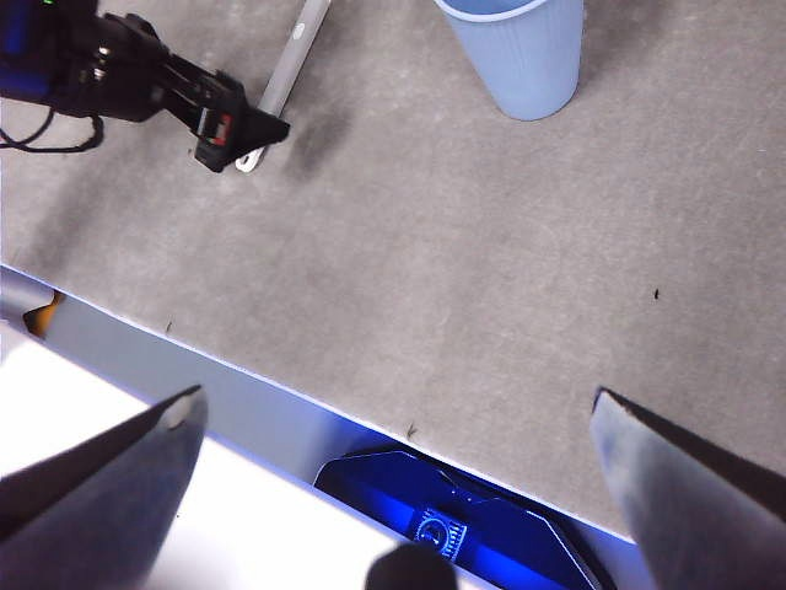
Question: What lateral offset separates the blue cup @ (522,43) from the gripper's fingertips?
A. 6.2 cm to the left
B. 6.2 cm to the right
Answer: B

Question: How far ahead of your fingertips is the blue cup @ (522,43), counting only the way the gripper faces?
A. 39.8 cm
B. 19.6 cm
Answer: B

